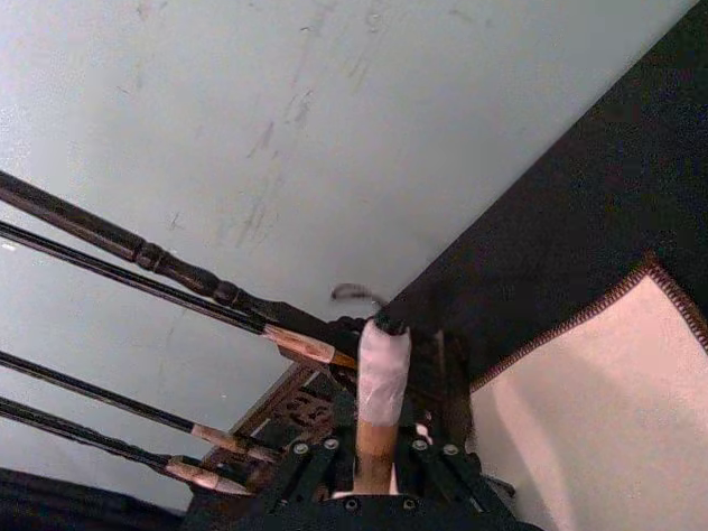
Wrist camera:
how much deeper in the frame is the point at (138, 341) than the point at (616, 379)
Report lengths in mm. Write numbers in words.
Three hundred forty-nine millimetres
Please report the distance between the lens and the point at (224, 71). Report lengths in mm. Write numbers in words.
Three hundred ten millimetres
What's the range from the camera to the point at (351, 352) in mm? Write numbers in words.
Two hundred thirty-six millimetres
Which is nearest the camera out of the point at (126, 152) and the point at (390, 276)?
The point at (126, 152)
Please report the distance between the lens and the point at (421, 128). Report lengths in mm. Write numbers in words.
Three hundred twenty-seven millimetres
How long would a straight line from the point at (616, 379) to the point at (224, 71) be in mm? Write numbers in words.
Three hundred three millimetres
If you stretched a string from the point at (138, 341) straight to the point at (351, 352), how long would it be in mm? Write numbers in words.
Four hundred nine millimetres
